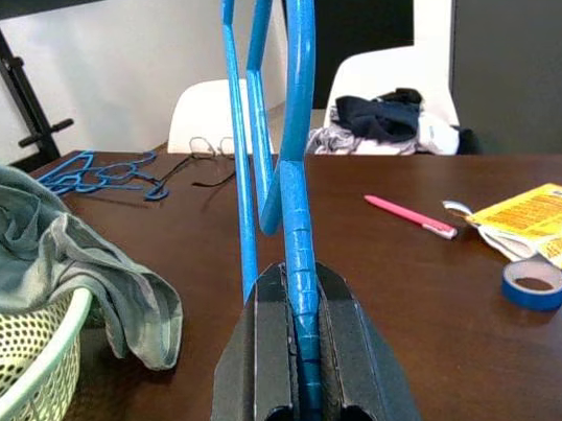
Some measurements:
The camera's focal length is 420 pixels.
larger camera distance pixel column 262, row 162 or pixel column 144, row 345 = pixel column 144, row 345
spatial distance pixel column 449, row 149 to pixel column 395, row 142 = 13 centimetres
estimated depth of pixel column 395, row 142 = 93 centimetres
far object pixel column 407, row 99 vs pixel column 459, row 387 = pixel column 407, row 99
